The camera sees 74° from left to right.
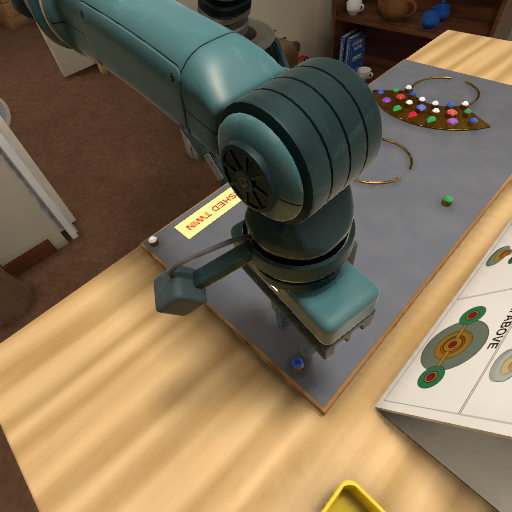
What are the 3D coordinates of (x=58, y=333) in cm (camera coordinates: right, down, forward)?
(-24.6, 9.6, 41.9)

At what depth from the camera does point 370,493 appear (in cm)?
29.1

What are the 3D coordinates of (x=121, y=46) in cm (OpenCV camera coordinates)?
(-7.5, -11.7, 18.8)

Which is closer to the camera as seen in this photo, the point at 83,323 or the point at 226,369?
the point at 226,369

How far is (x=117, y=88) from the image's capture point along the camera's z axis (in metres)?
2.726

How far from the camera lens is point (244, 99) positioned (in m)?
0.137

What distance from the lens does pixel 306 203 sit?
0.146 m

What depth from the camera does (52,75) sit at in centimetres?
301.6

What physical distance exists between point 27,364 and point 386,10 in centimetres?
228.9

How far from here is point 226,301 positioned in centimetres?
40.9

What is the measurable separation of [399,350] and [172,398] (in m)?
0.249

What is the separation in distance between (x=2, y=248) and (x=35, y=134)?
1.318 m

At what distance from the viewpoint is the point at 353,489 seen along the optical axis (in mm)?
271

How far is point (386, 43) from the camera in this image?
2.181 metres

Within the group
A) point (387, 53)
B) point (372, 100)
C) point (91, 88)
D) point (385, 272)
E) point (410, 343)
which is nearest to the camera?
point (372, 100)

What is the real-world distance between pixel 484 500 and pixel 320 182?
12.61 inches

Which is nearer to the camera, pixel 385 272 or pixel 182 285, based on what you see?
pixel 182 285

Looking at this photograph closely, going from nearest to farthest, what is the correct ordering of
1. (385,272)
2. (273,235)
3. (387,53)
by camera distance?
(273,235) < (385,272) < (387,53)

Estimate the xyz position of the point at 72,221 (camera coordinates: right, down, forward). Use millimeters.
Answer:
(-956, -180, 1756)

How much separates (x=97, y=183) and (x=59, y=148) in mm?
556

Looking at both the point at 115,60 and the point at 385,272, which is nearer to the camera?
the point at 115,60

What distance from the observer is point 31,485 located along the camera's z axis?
31.9 centimetres

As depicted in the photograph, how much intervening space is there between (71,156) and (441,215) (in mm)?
2307
